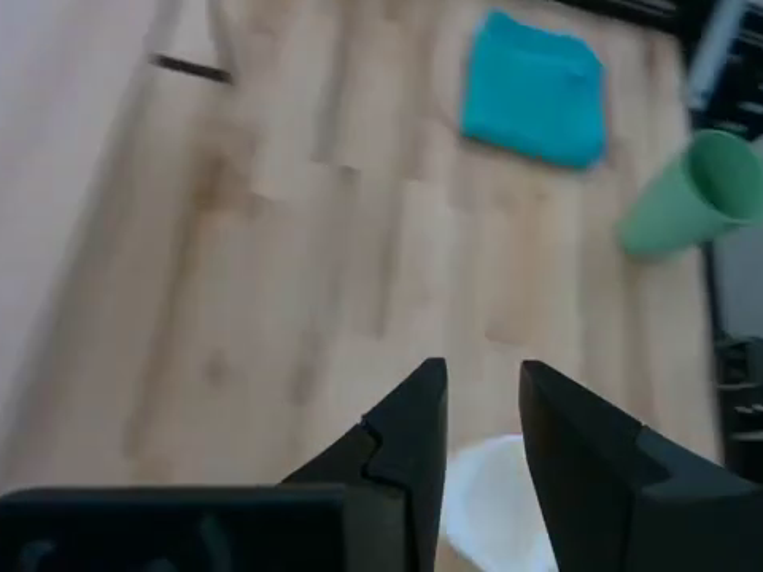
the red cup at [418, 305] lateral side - red cup not visible
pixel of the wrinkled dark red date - not in view
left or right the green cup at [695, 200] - right
